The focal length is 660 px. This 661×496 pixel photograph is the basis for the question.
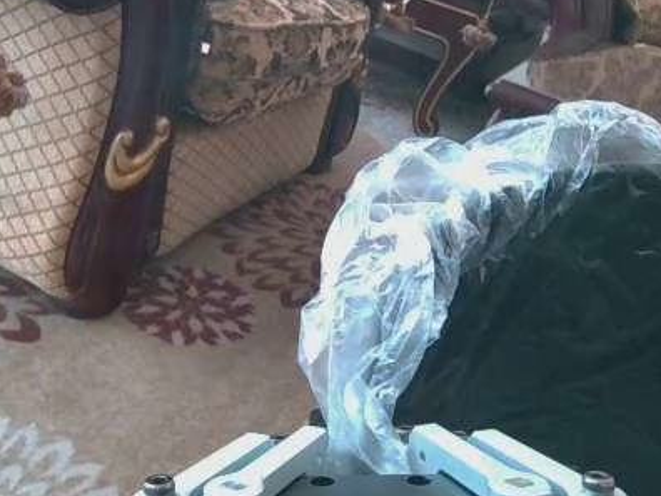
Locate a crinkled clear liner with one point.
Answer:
(453, 216)

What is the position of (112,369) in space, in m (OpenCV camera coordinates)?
(-0.300, 0.168, 0.893)

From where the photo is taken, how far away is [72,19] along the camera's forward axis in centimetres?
76.3

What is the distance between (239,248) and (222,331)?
260mm

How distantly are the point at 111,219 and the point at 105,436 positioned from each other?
0.922ft

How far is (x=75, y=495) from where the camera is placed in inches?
28.15

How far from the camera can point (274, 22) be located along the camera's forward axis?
0.991m

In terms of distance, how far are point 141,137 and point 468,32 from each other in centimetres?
131.6

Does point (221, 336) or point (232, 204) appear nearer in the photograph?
point (221, 336)

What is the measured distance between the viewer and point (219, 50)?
92.2 cm

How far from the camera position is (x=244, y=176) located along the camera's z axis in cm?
125.0

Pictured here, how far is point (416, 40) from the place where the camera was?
2.749 meters

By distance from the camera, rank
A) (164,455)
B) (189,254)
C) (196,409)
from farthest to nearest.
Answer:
(189,254), (196,409), (164,455)

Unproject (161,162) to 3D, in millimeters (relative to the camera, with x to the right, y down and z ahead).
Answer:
(-242, -121, 937)

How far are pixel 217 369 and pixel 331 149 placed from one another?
80.2cm

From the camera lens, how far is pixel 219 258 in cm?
120.5

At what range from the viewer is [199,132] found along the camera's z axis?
40.10 inches

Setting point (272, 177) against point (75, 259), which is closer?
point (75, 259)
